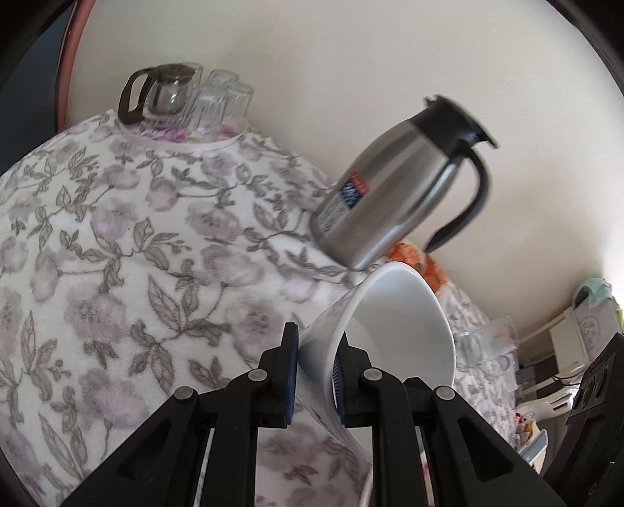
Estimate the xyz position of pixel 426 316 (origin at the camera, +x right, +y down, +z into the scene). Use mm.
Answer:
(82, 35, 155)

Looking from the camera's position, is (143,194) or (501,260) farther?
(501,260)

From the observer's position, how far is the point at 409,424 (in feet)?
0.175

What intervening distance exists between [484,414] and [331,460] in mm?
404

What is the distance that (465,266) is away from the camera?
0.542 m

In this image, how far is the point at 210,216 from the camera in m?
0.279

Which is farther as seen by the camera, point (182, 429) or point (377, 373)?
point (377, 373)

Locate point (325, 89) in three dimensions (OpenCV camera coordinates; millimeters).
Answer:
(29, -357, 380)

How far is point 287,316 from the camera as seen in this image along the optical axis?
261 millimetres

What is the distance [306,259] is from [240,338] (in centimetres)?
14.2

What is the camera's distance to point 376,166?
10.10 inches

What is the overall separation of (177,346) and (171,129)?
0.353m

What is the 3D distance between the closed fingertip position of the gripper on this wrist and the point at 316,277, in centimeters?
18.1

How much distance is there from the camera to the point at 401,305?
0.160m

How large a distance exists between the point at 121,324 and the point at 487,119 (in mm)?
641

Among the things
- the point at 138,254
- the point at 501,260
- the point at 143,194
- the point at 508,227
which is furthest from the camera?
the point at 501,260

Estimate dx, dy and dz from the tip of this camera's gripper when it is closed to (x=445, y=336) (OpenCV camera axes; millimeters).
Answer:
(97, 14, 18)

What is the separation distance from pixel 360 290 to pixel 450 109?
0.241 metres

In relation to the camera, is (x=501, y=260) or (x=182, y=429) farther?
(x=501, y=260)

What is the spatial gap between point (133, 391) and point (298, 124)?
0.525 m

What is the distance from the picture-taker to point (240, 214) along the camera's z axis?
0.306 m

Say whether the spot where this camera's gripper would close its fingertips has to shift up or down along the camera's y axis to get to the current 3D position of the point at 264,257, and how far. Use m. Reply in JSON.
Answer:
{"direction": "up", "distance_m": 0.048}

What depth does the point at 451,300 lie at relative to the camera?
1.587 ft

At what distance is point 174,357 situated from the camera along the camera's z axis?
6.99 inches

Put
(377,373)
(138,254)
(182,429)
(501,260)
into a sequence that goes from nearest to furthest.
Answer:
(182,429)
(377,373)
(138,254)
(501,260)

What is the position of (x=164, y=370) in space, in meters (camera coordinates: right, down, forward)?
(-0.128, 0.089, 0.167)

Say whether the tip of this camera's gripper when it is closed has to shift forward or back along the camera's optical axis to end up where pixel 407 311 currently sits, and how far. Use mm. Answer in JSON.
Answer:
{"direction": "forward", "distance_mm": 29}
